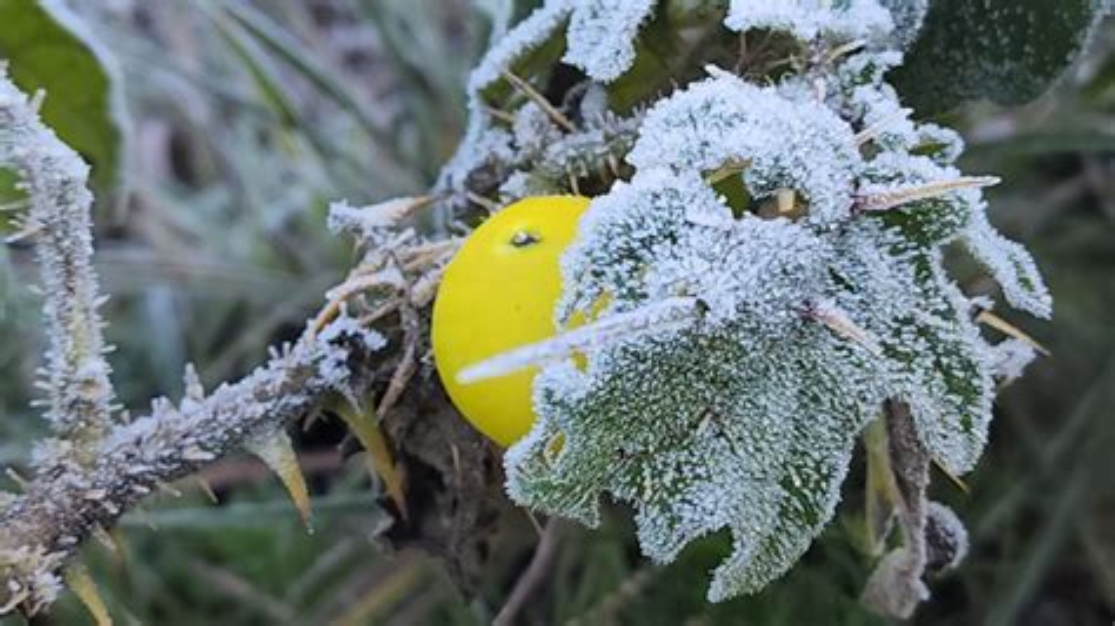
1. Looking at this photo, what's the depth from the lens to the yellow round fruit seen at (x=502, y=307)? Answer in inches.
It's about 9.8 in away.
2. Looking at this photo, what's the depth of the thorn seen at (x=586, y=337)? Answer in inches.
It's about 9.0 in away.
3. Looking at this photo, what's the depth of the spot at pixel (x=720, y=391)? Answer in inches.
It's about 9.5 in away.
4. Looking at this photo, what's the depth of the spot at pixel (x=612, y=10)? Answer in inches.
It's about 10.5 in away.
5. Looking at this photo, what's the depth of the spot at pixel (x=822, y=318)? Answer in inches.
It's about 9.5 in away.
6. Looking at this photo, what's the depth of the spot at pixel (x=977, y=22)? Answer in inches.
It's about 11.5 in away.
